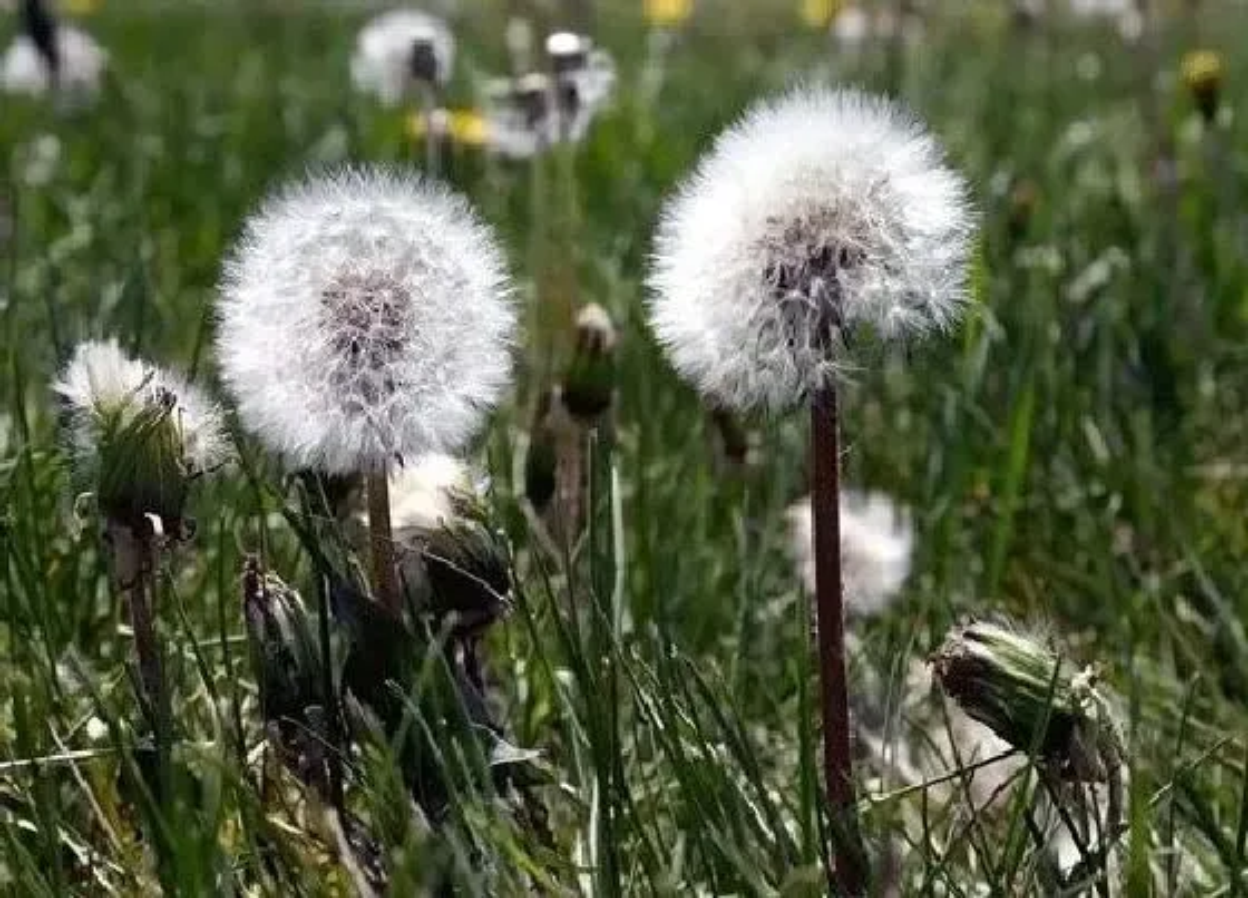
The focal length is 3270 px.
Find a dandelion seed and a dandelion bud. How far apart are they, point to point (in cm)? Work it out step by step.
Dandelion seed: pixel (807, 246), depth ≈ 41.5 cm
Dandelion bud: pixel (286, 671), depth ≈ 42.2 cm
Offset in the image plane ≈ 8.6 cm
Depth offset = 42.2 - 41.5 = 0.7 cm
Total distance = √(offset in the image plane² + depth offset²) = √(8.6² + 0.7²) = 8.6 cm
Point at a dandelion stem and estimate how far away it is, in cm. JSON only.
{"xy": [834, 640], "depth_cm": 40.6}
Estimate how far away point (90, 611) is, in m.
0.541
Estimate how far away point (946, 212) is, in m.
0.424
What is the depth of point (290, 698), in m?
0.423
